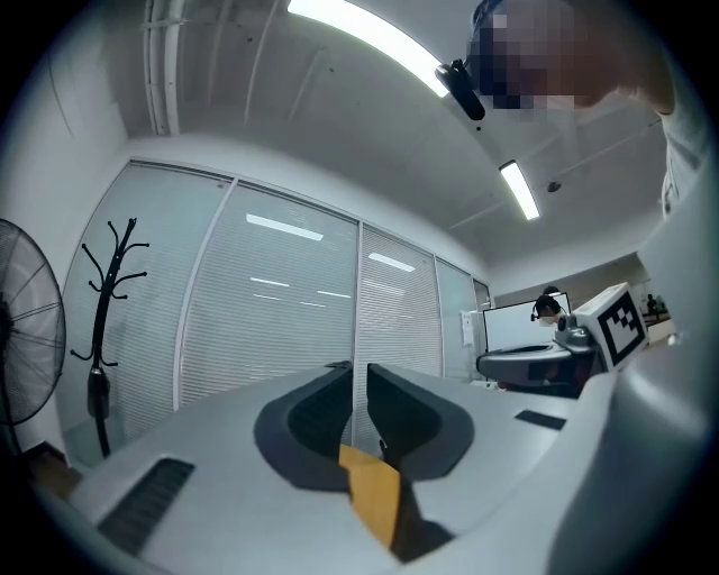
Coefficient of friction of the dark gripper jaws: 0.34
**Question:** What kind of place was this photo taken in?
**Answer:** An indoor office-like room

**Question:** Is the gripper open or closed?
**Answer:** The gripper's jaws look nearly closed, with just a narrow gap between them.

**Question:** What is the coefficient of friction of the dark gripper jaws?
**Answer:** 0.34

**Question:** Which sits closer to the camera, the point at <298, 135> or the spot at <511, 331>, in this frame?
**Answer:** The point at <298, 135> is closer to the camera.

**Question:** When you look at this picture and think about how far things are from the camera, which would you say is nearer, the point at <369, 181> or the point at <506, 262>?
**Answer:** The nearer one is the point at <369, 181>.

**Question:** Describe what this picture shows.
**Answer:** A fisheye view over a grey gripper with dark jaws shows a room with glass partitions and blinds, a black coat stand, a fan, a square black-and-white marker and people on the right.

